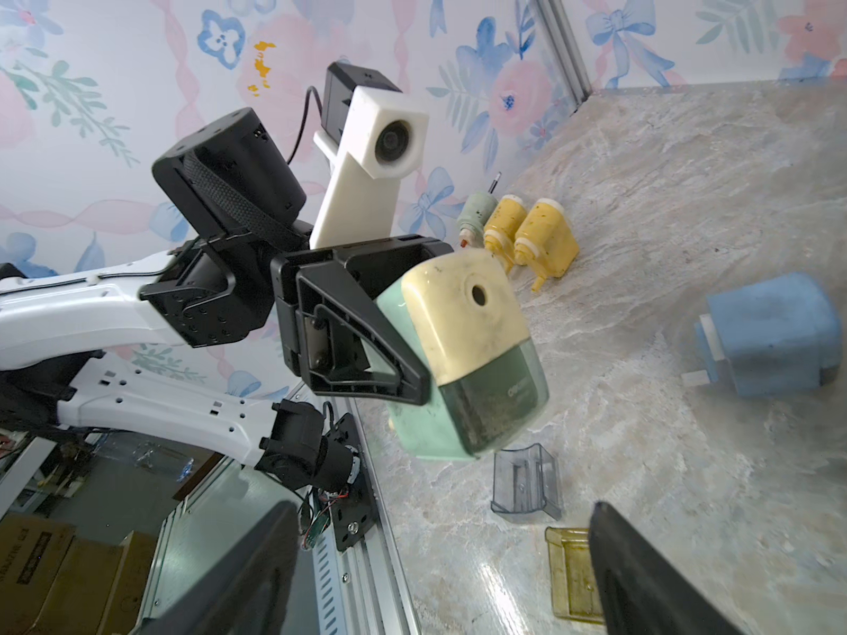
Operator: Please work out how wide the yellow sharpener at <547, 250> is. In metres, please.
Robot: 0.084 m
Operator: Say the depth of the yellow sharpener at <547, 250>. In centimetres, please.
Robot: 46.6 cm
